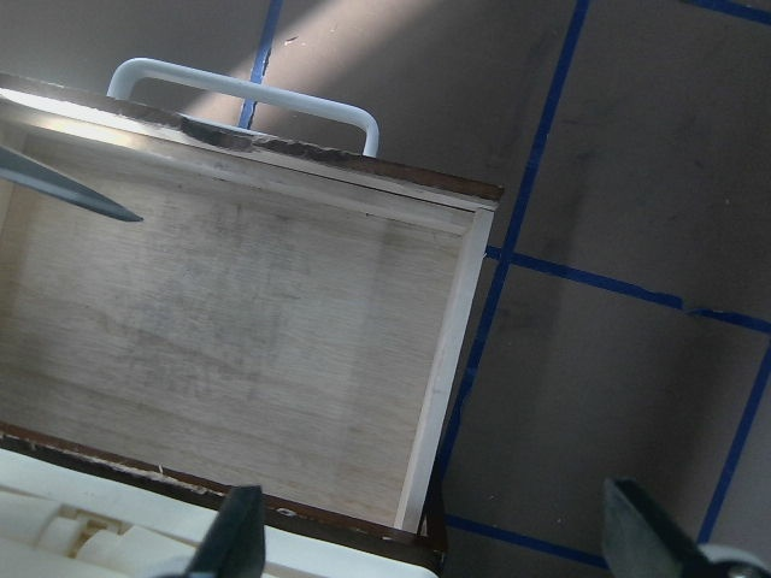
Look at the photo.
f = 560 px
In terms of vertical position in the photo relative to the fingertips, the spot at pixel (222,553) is further down.
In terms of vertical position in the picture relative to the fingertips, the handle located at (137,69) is further up.
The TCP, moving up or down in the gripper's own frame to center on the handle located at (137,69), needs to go 17.1 centimeters up.
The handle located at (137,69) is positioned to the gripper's left.
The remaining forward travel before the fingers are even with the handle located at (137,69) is 18.8 centimeters.
